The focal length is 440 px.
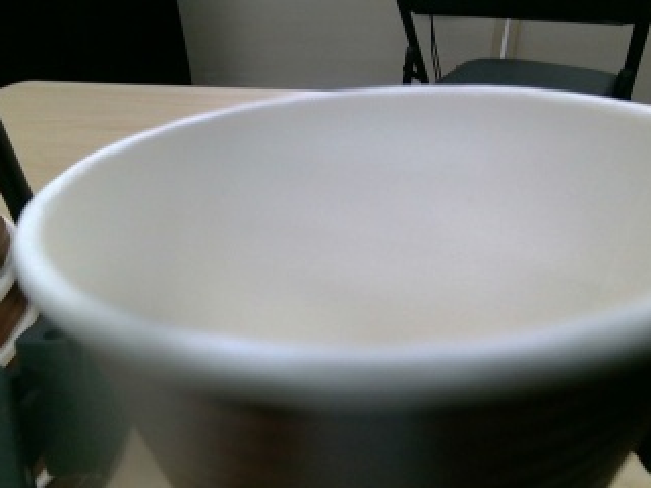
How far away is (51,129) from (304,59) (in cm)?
126.8

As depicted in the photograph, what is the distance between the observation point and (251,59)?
1.598 metres

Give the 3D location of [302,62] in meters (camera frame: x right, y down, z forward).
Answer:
(-0.082, -0.638, 1.542)

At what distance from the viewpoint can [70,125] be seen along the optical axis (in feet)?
1.338

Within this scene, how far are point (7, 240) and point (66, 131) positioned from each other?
330mm

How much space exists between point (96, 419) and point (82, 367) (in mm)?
10

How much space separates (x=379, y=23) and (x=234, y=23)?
1.688 ft

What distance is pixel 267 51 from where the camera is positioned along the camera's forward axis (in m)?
1.559

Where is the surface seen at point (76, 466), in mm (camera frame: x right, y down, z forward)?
(-41, 37, 72)

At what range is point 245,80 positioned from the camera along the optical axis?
1.654 meters

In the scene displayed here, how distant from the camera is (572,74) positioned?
1.005m

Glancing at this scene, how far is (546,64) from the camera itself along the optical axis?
1072 millimetres

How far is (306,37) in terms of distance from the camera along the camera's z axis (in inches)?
58.55

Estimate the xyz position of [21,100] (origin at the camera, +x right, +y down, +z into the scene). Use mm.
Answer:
(-341, -161, 483)

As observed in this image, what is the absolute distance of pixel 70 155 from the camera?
351mm

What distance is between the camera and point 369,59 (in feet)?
4.818

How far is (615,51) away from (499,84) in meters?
0.472
